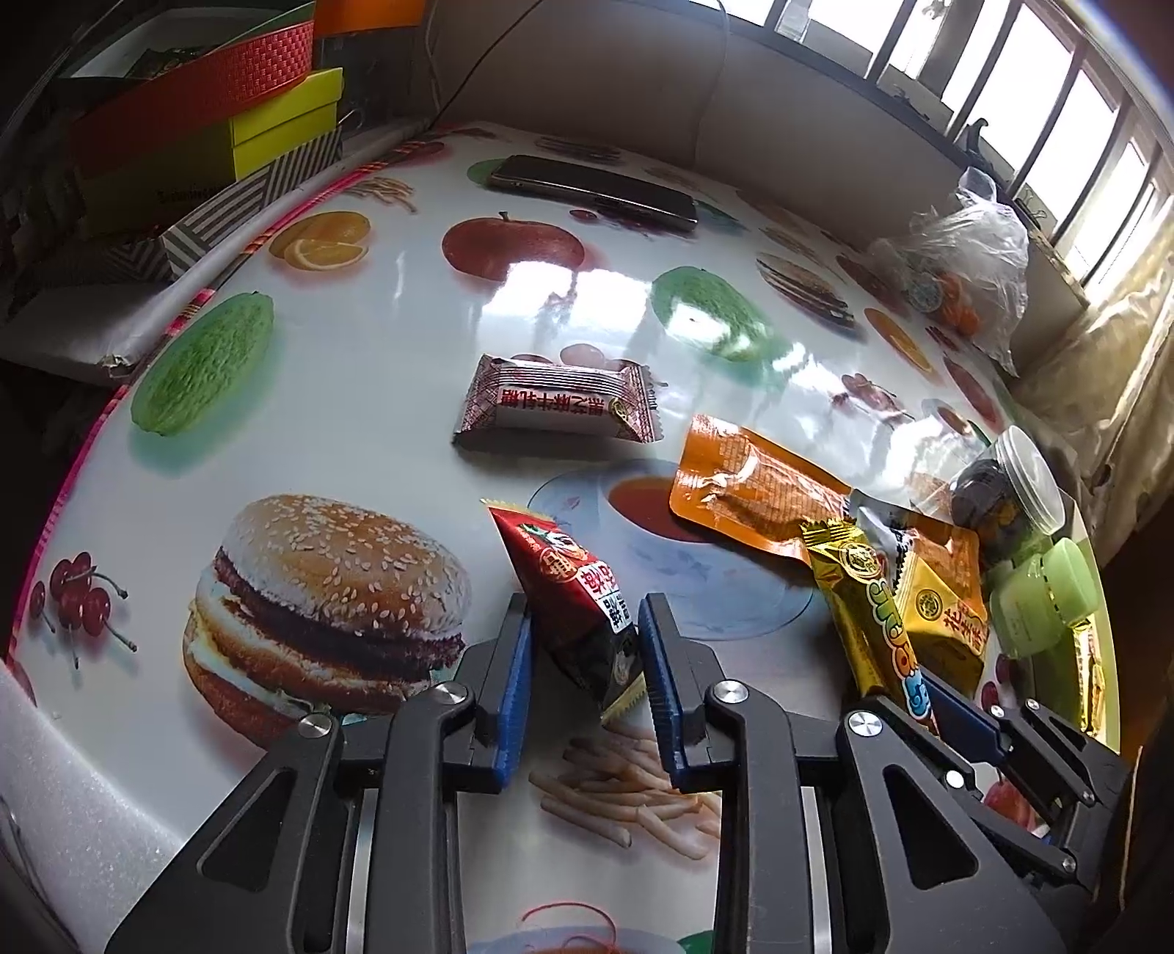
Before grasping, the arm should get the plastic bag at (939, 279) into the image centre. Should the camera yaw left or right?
right
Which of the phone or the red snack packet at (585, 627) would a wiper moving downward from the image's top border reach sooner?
the phone
